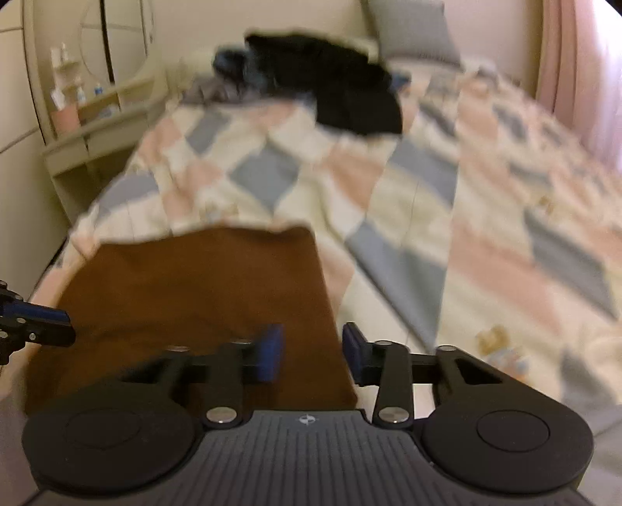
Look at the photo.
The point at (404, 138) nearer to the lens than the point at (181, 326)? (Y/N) N
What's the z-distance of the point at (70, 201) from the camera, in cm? 101.9
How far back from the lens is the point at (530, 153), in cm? 51.1
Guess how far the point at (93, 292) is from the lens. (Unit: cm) 21.0
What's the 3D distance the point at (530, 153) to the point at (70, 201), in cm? 176.1
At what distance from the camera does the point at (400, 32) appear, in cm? 85.7
